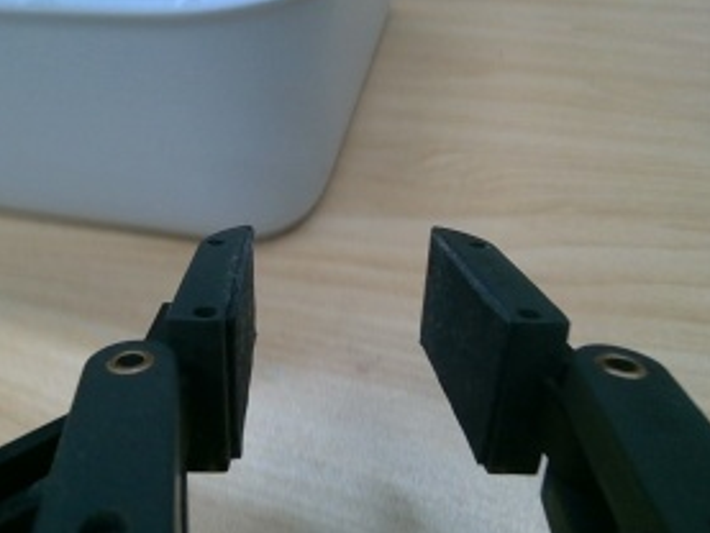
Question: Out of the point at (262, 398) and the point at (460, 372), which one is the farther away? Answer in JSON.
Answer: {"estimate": "point at (262, 398)"}

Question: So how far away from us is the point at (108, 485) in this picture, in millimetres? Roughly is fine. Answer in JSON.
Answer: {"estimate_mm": 49}

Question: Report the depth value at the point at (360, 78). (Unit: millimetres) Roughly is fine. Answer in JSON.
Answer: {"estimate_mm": 221}

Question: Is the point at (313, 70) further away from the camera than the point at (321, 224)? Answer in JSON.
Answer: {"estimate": false}

